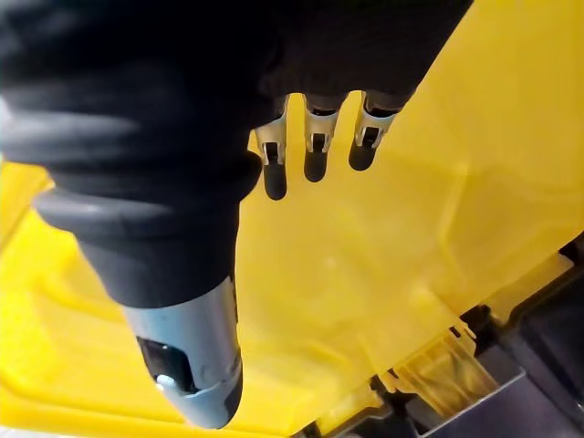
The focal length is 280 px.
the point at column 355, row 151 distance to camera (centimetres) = 15
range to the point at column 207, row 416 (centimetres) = 8
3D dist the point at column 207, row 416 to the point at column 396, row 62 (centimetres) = 11
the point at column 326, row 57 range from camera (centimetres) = 7
